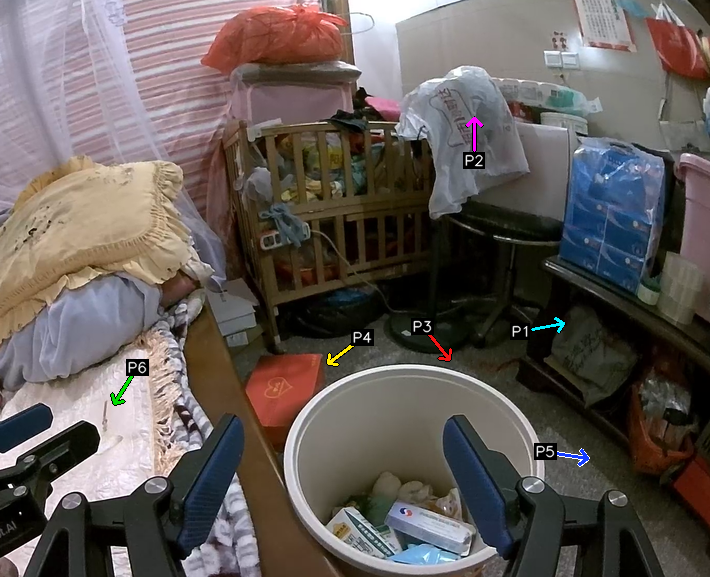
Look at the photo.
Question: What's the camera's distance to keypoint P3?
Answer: 111.5 cm

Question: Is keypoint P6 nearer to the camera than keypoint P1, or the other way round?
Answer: keypoint P6

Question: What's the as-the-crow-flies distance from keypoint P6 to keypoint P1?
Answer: 110.9 cm

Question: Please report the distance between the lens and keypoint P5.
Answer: 63.4 cm

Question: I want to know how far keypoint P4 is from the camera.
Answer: 112.9 cm

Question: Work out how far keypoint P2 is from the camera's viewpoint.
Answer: 83.5 cm

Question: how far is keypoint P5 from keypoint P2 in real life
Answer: 103.4 cm

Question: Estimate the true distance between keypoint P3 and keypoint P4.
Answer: 44.3 cm

